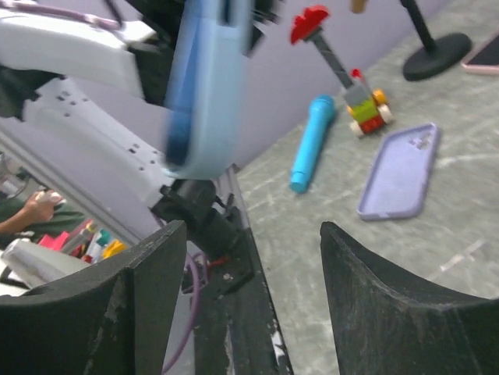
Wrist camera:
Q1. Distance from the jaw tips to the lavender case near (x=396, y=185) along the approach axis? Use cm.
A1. 18cm

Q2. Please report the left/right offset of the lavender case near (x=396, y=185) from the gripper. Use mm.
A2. right: 164mm

